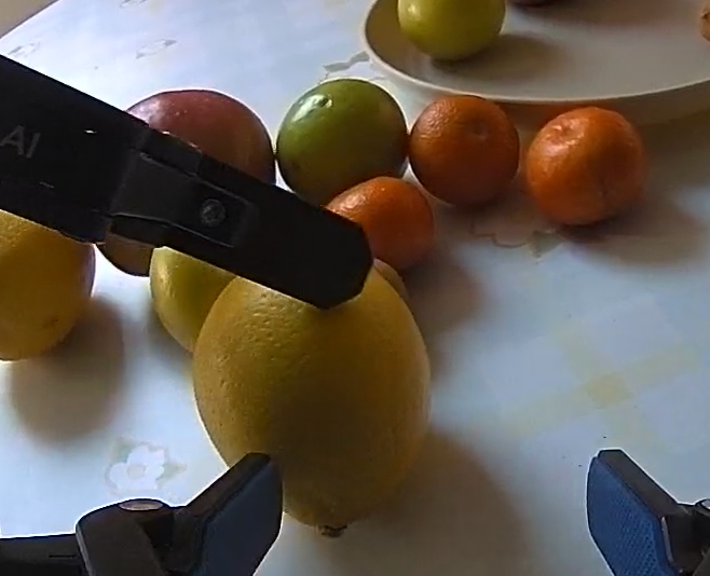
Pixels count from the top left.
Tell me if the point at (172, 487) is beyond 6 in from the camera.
yes
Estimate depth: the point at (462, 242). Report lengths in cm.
26 cm
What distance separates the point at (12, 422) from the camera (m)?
0.25 m
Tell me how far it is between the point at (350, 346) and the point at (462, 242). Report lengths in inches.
4 in
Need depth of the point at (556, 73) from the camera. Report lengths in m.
0.32 m
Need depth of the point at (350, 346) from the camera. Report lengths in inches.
6 in
